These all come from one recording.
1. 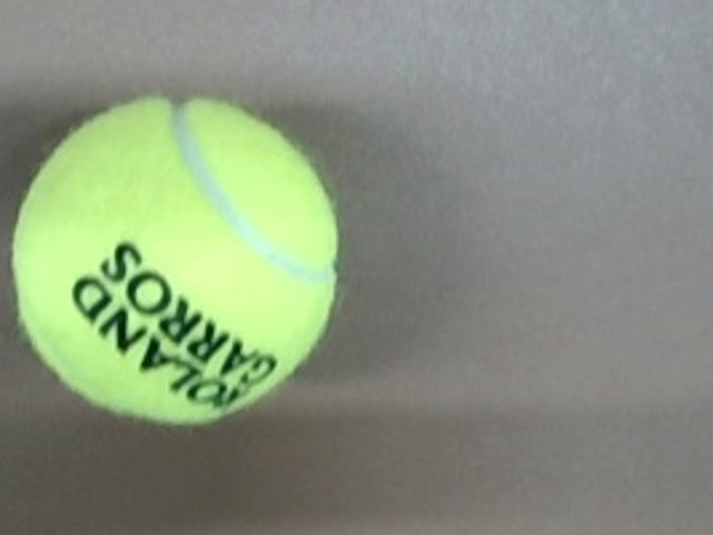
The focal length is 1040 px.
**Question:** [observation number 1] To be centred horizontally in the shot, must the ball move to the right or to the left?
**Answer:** right

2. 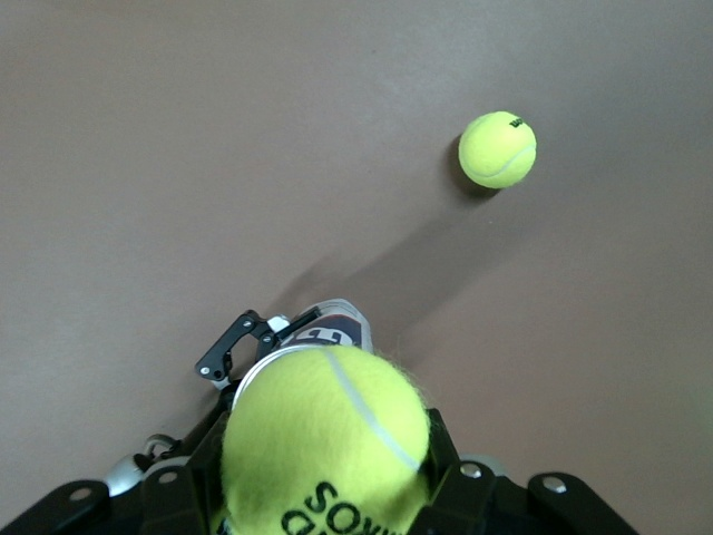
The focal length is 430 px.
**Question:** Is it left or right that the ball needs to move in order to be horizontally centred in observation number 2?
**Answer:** left

